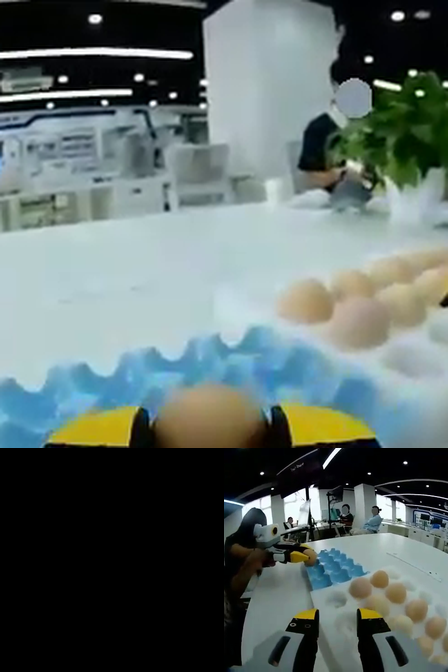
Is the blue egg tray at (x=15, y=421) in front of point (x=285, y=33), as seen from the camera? Yes.
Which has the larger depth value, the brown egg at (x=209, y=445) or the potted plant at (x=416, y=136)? The potted plant.
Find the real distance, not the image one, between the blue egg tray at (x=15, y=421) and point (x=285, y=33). Roughly 12.9 feet.
